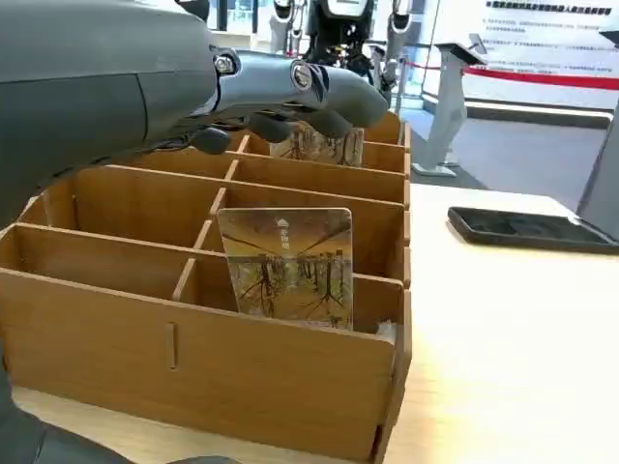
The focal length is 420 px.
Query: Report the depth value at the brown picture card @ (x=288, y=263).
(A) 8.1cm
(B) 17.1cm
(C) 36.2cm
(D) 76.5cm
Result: (B) 17.1cm
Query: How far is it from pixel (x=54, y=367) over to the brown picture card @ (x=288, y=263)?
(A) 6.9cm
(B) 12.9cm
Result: (B) 12.9cm
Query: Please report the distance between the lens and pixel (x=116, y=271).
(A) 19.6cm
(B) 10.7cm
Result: (A) 19.6cm
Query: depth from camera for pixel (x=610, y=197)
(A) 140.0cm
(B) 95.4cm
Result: (A) 140.0cm
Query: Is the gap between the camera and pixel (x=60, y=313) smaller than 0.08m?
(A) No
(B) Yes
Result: (A) No
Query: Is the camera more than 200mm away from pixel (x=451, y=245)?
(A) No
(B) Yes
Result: (B) Yes
